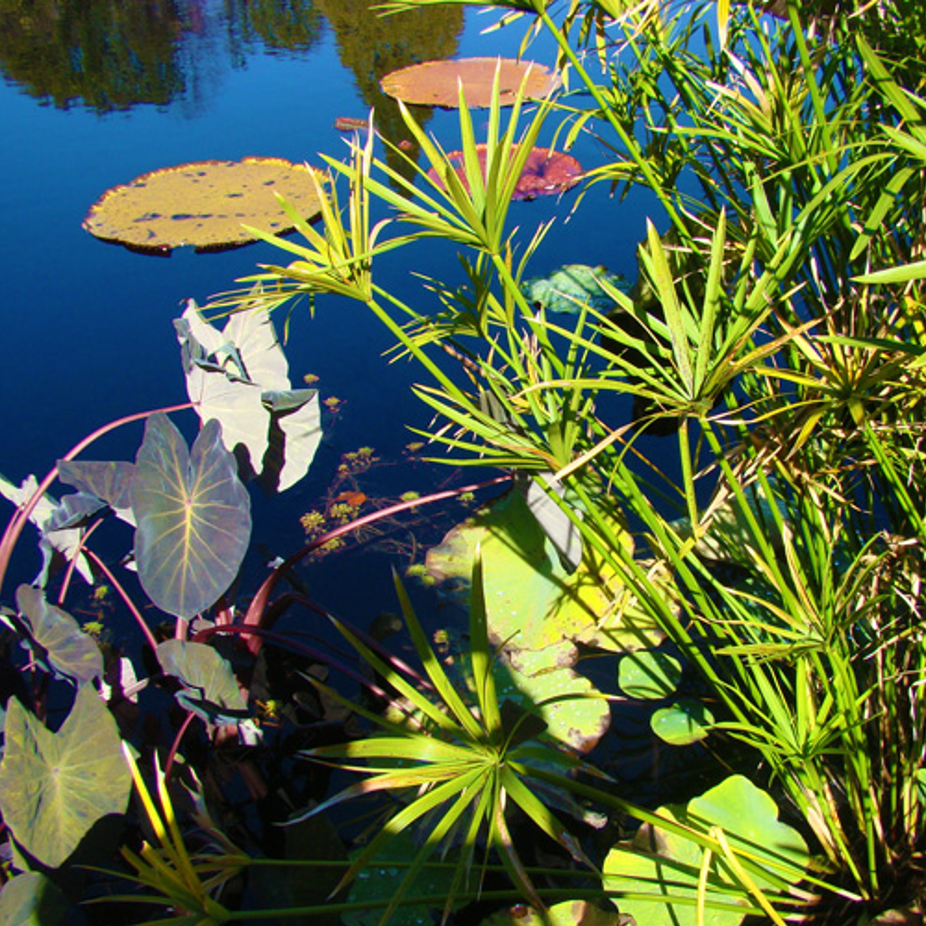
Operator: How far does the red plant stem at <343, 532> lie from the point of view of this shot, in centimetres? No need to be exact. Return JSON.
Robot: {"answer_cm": 153}
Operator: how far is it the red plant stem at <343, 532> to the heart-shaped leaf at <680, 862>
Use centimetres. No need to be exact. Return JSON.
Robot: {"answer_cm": 61}
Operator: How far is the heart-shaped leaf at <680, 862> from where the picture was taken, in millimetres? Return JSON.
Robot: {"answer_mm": 1243}
